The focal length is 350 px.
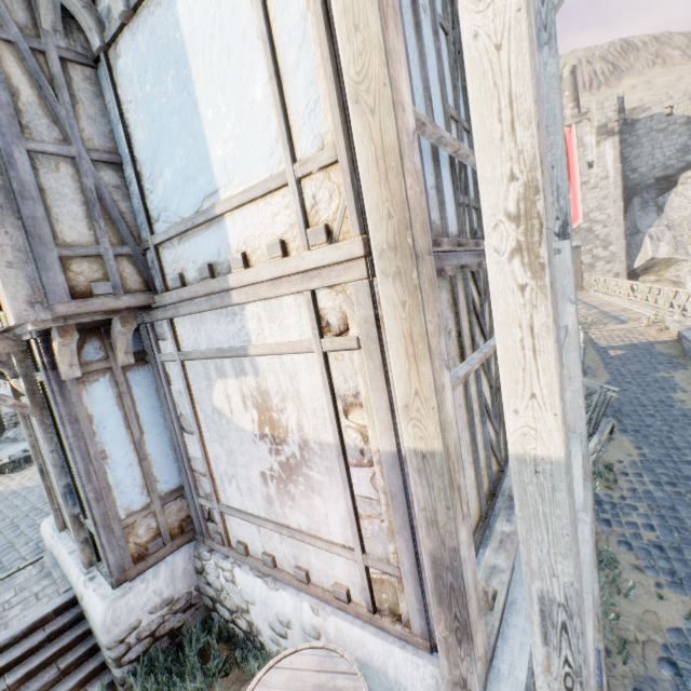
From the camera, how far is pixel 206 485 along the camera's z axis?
13.4ft

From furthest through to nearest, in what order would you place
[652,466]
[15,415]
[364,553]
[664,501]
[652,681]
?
1. [15,415]
2. [652,466]
3. [664,501]
4. [652,681]
5. [364,553]

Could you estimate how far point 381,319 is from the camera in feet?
7.32

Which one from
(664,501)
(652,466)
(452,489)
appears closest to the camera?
(452,489)

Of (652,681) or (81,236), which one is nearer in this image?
(81,236)

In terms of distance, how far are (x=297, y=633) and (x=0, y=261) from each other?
4.23 meters

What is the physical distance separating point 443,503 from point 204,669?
360 centimetres

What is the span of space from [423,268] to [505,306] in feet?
1.59

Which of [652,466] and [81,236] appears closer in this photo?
[81,236]

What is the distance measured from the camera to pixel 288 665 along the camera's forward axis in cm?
261

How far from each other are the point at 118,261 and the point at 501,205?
3563 mm

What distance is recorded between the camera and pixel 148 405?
4184mm

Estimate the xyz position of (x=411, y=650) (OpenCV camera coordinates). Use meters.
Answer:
(0.51, 2.36, 2.67)

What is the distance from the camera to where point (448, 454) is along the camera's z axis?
2.05m

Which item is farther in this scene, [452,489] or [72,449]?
[72,449]

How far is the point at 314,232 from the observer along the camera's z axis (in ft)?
7.67

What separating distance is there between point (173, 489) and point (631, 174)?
40435mm

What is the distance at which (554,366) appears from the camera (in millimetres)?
1584

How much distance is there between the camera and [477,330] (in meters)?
4.11

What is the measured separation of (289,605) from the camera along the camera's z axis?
3.35m

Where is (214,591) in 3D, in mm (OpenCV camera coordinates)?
(-1572, 2944, 4141)

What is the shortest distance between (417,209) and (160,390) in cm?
366

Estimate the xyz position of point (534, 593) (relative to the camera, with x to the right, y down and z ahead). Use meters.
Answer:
(1.03, 1.35, 1.89)
